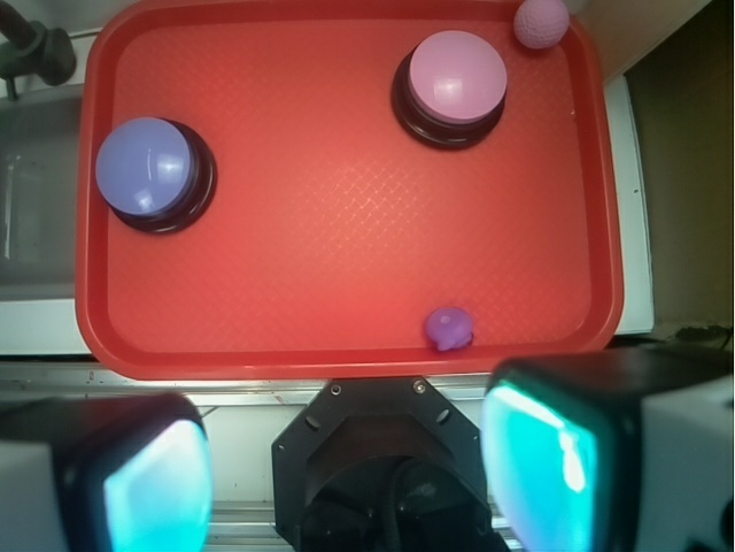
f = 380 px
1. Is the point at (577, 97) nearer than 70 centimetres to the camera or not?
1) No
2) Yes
2
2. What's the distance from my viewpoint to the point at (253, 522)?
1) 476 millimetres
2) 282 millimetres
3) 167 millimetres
2
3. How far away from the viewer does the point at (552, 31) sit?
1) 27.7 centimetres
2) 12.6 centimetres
1
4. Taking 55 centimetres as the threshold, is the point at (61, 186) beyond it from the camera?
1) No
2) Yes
1
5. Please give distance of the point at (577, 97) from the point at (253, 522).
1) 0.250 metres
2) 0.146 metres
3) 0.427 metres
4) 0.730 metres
3
